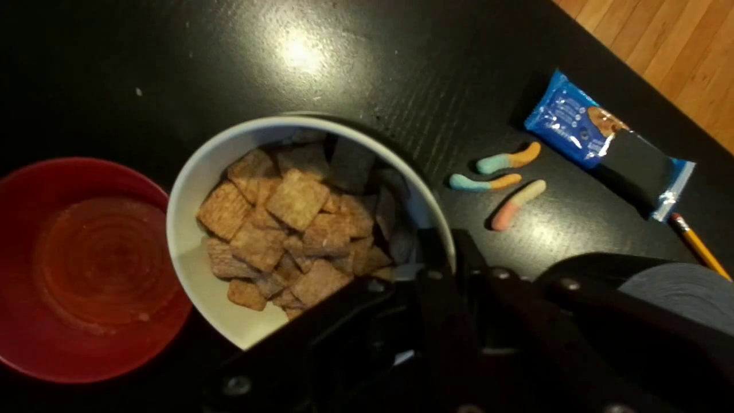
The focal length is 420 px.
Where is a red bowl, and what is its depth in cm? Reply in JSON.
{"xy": [98, 270], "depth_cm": 27.1}
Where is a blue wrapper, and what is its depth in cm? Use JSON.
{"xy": [584, 127], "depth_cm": 32.3}
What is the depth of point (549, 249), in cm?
33.3
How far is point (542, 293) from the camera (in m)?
0.124
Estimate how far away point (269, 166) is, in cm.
17.9
